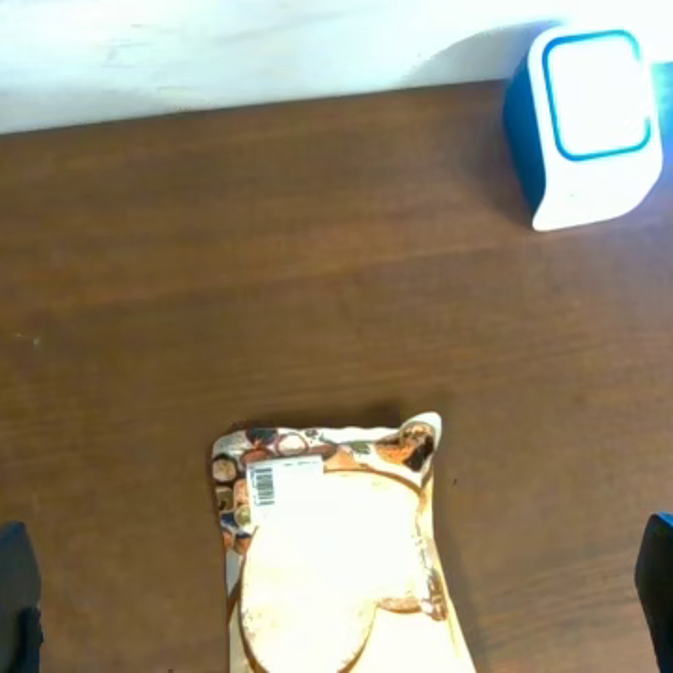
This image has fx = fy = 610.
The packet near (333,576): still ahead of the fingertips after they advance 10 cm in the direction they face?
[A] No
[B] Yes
B
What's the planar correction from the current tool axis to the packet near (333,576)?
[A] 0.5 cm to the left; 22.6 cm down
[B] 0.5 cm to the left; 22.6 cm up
A
